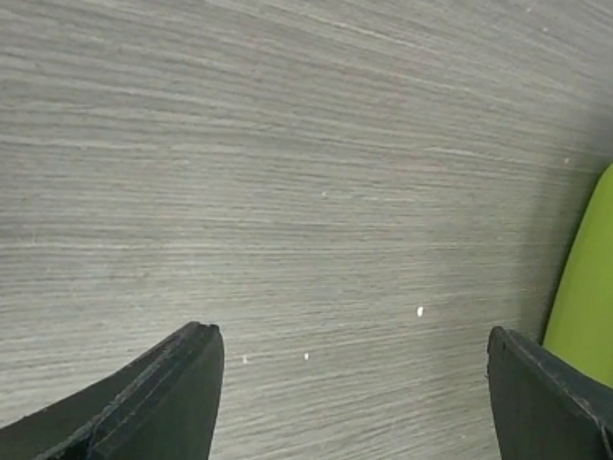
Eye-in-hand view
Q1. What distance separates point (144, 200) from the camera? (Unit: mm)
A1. 249 millimeters

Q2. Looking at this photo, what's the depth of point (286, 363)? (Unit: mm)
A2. 296 millimeters

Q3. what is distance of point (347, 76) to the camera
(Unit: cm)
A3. 30.6 centimeters

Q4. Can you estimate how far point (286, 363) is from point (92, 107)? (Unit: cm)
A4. 13.9 centimeters

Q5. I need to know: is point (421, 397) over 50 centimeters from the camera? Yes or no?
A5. no

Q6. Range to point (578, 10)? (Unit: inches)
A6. 16.8 inches

